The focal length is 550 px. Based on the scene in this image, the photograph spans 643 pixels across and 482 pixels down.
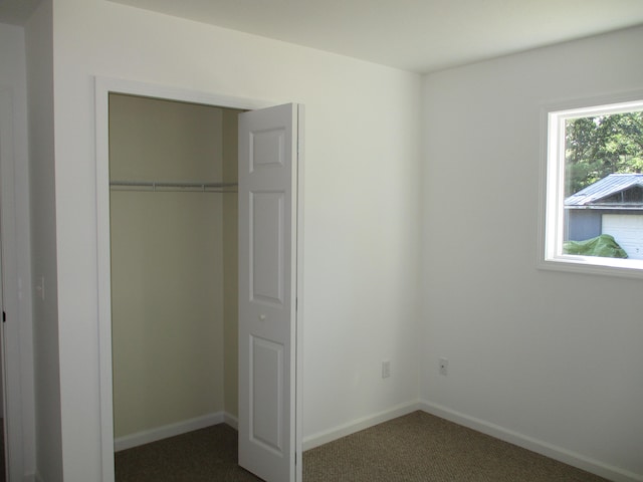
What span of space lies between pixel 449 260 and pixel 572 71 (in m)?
1.49

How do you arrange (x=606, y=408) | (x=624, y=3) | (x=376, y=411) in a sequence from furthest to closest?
(x=376, y=411) > (x=606, y=408) > (x=624, y=3)

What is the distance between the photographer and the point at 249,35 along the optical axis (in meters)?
3.15

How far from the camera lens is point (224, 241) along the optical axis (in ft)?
13.3

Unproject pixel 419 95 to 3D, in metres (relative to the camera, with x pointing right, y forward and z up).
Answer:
(0.75, 4.19, 1.10)

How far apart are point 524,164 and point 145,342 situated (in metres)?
2.80

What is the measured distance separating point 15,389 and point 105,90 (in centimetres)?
179

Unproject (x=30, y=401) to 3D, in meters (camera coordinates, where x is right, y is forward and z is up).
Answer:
(-1.68, 3.18, -0.92)

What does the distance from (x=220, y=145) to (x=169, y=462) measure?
218cm

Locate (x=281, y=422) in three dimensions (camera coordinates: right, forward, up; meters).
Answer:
(-0.22, 3.01, -0.99)

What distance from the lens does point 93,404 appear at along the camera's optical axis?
267 cm

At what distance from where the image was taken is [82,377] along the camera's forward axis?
2.64 m

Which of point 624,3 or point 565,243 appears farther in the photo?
point 565,243

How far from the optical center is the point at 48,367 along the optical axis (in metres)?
2.82

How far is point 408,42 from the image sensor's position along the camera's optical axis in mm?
3303

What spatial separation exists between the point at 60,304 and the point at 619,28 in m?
3.26

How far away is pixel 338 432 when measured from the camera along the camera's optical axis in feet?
12.3

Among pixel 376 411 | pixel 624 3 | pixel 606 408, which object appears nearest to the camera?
pixel 624 3

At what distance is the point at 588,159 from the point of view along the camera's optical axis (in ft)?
11.1

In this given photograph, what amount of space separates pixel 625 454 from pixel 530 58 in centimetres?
243

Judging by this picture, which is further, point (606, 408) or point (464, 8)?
point (606, 408)

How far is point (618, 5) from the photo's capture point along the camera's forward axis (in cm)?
268

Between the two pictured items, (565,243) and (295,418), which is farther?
(565,243)
